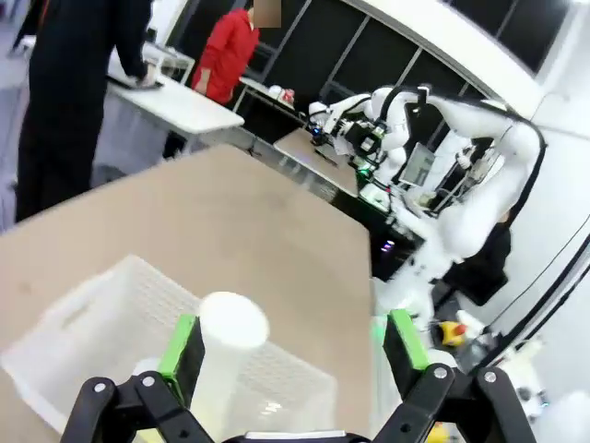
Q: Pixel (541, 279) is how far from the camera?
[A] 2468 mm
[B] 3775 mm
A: A
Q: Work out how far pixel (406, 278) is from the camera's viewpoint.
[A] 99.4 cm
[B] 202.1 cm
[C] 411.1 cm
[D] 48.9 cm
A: A
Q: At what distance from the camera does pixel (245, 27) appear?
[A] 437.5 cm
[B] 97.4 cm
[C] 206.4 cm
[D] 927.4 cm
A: C
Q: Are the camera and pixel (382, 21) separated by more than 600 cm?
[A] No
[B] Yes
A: A
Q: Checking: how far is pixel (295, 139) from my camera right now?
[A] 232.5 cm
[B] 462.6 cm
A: A
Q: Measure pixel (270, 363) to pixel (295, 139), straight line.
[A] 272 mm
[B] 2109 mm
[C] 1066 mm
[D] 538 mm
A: B
